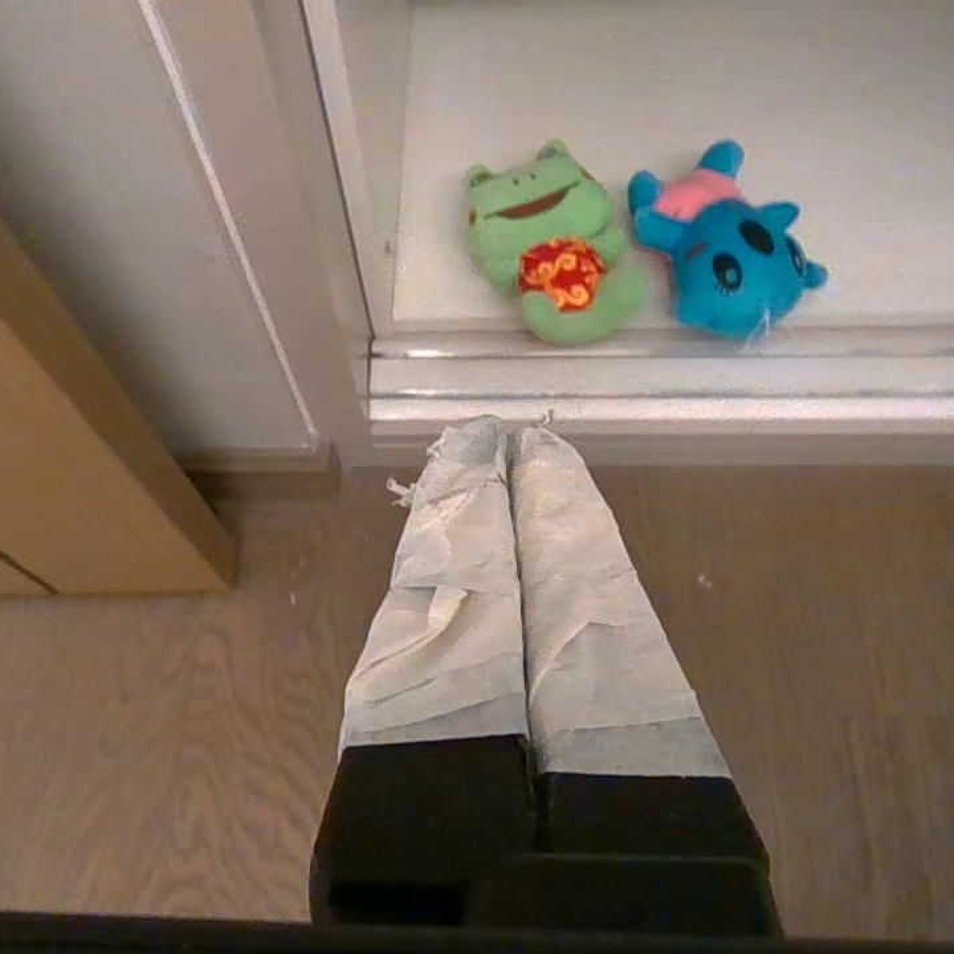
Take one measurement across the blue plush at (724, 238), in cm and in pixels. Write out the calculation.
Actual size: about 15.3 cm
Edge pixels: (691, 172), (770, 327)
Apparent size = sqrt((770 - 691)^2 + (327 - 172)^2) = 174 px
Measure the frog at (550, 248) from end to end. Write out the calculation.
Actual size: about 16.7 cm
Edge pixels: (516, 166), (590, 342)
Apparent size = sqrt((590 - 516)^2 + (342 - 166)^2) = 191 px
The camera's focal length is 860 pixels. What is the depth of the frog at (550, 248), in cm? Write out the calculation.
Depth = focal length * actual size / apparent size = 860 * 16.7 / 191 = 75.2 cm
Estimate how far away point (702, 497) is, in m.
0.78
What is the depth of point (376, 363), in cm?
77.6
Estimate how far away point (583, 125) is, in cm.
86.3
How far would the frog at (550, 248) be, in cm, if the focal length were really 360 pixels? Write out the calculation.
Depth = focal length * actual size / apparent size = 360 * 16.7 / 191 = 31.5 cm
